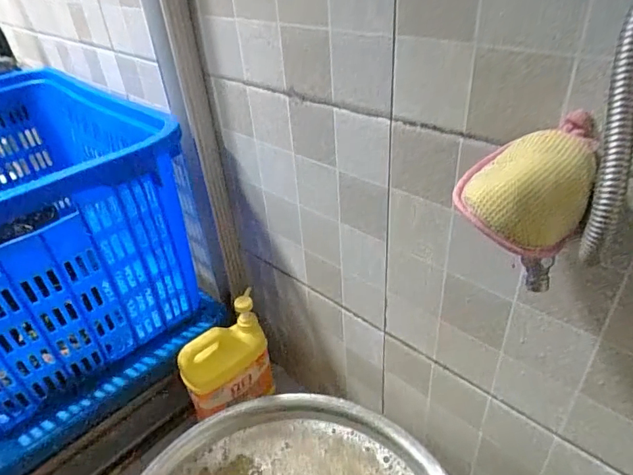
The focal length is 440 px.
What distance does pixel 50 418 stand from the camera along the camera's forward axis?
0.66 meters

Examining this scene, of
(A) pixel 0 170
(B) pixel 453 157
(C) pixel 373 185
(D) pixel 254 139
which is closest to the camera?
(B) pixel 453 157

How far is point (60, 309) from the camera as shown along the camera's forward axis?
59.7 centimetres

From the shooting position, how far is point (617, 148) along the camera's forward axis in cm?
23.7

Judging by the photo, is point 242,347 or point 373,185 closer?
point 373,185

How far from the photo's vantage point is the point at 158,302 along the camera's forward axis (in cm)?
73.2

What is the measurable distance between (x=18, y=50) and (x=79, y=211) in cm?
91.1

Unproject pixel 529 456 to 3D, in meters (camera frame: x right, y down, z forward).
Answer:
(0.253, 0.260, 0.527)

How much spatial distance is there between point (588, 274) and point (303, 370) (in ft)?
2.09

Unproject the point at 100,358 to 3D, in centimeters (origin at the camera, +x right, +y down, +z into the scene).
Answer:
(-33.6, 18.9, 69.1)

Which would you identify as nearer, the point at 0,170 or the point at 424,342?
the point at 424,342

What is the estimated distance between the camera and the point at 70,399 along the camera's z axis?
2.192 ft

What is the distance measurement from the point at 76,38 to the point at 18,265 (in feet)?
1.94

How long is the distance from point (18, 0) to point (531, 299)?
1.29 meters

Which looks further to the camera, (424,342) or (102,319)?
(102,319)

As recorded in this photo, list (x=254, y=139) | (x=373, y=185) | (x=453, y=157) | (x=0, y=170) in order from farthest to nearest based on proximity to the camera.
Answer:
(x=0, y=170) > (x=254, y=139) > (x=373, y=185) > (x=453, y=157)

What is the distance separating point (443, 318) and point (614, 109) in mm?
323

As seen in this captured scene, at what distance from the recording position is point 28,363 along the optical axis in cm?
60.9

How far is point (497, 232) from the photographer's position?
0.29 m

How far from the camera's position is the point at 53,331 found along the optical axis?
0.61m

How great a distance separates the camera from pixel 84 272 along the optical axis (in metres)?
0.61

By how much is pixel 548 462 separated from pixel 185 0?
2.410ft

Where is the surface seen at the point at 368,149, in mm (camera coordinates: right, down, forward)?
(56, -93, 472)
